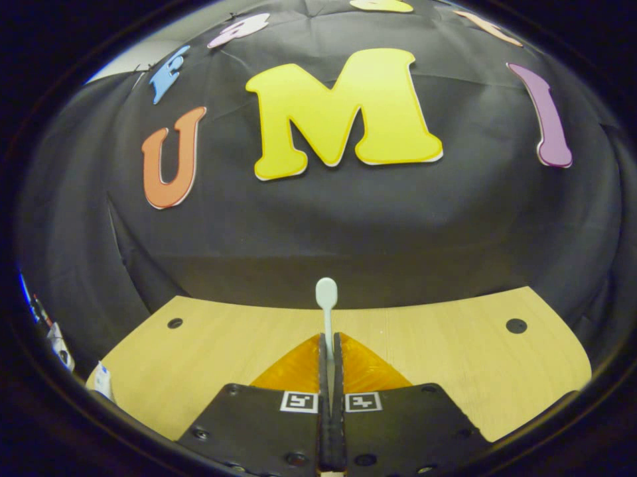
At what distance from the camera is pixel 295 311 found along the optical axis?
471 millimetres

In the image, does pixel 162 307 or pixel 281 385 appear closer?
pixel 281 385

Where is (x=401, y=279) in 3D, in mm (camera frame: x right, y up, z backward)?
(163, -88, -402)

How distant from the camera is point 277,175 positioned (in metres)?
0.39

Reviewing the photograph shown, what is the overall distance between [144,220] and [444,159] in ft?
2.53

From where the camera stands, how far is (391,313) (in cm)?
39.9

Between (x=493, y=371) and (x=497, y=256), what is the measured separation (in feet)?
0.85

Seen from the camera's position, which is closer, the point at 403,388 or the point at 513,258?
the point at 403,388

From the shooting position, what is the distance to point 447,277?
37.7 centimetres

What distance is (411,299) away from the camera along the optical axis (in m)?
0.41

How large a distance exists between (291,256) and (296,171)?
186 mm

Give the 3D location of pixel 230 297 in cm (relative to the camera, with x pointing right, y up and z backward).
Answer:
(-23.5, -17.1, -52.8)

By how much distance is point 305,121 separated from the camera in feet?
1.12

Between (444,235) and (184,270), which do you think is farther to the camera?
(184,270)

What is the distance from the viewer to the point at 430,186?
0.32 m

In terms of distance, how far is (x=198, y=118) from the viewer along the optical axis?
40.8 centimetres

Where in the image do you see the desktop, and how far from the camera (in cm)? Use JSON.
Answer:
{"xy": [457, 358], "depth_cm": 24.2}

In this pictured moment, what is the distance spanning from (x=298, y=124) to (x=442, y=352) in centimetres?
50.9
